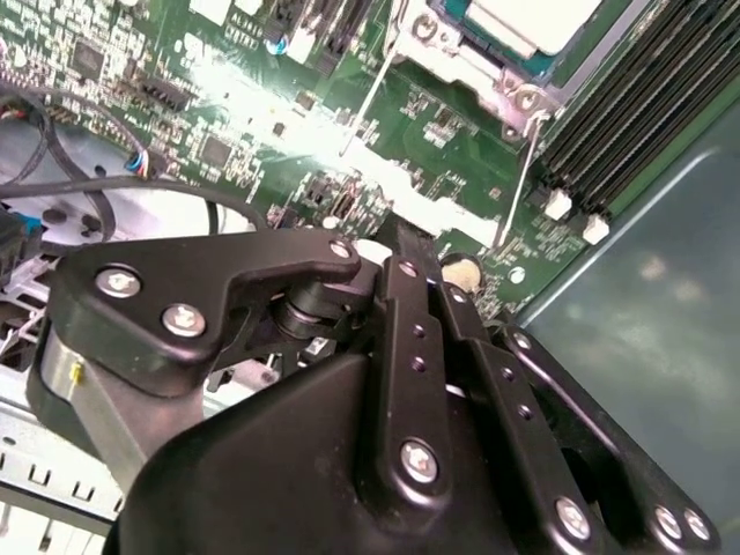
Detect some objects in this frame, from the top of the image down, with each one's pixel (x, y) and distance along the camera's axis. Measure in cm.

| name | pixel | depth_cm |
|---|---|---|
| black memory slot | [353, 15] | 16.4 |
| black memory slot | [713, 56] | 16.3 |
| black memory slot | [650, 79] | 16.9 |
| black memory slot | [694, 105] | 17.2 |
| black memory slot | [597, 108] | 17.5 |
| black memory slot | [636, 111] | 17.6 |
| green circuit board | [254, 119] | 19.0 |
| black cable | [133, 140] | 18.2 |
| black memory slot | [612, 183] | 18.9 |
| black cable | [212, 208] | 21.7 |
| black cable | [105, 214] | 20.4 |

